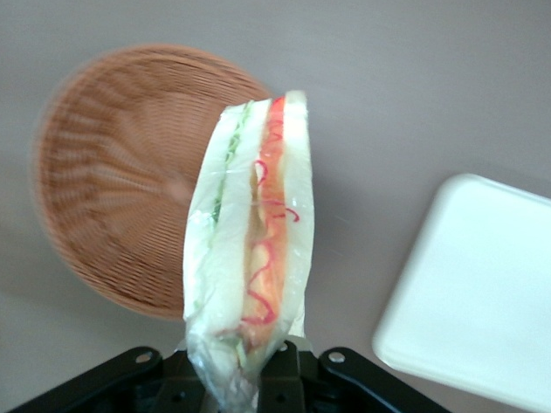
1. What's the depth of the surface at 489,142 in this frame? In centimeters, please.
37.3 cm
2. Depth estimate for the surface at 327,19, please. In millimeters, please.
353 mm
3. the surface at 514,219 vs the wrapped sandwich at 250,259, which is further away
the surface at 514,219
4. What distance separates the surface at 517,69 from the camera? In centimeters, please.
35.3 cm
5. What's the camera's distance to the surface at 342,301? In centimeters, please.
43.1 cm
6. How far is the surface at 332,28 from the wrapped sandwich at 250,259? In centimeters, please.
32.2 cm
